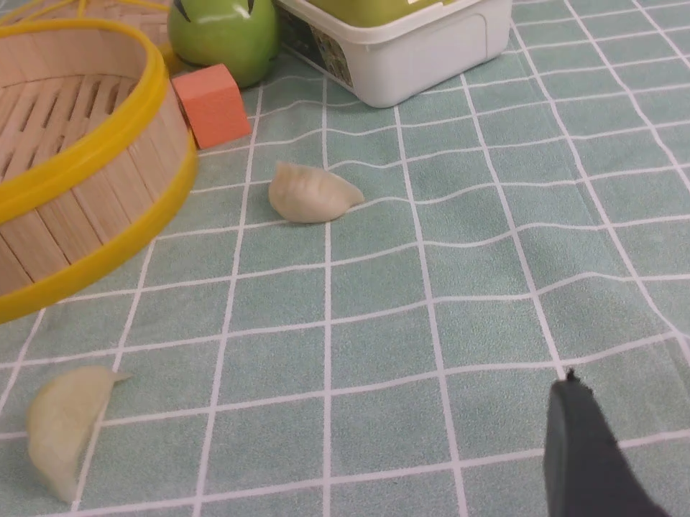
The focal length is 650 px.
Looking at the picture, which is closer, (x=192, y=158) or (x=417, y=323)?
(x=417, y=323)

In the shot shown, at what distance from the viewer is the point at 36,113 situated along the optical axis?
1.463ft

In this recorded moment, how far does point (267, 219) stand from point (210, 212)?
36 mm

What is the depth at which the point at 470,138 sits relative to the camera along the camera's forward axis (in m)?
0.395

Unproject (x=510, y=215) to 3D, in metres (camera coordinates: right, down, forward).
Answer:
(0.085, -0.022, 0.332)

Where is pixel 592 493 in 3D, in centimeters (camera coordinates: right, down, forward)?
(3.1, 2.9, 8.0)

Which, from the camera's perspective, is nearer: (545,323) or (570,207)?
(545,323)

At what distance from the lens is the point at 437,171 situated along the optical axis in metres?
0.373

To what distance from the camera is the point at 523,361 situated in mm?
264

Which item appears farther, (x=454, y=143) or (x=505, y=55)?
(x=505, y=55)

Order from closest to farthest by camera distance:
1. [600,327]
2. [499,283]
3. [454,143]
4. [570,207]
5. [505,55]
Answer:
[600,327] < [499,283] < [570,207] < [454,143] < [505,55]

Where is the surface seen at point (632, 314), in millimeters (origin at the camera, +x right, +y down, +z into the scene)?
(121, 24, 267)

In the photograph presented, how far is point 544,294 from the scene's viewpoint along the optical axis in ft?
0.944

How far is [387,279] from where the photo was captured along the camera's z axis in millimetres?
314

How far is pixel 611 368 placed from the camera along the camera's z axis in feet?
0.830

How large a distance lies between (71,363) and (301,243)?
123mm

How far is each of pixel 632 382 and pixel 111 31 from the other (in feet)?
1.240

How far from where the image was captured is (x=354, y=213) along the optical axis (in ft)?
1.169

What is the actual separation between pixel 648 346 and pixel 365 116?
9.66 inches

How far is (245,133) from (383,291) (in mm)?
181

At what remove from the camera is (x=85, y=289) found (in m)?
0.348

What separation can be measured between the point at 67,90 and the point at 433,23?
0.253 m

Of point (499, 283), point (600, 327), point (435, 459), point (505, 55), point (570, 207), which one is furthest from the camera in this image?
point (505, 55)
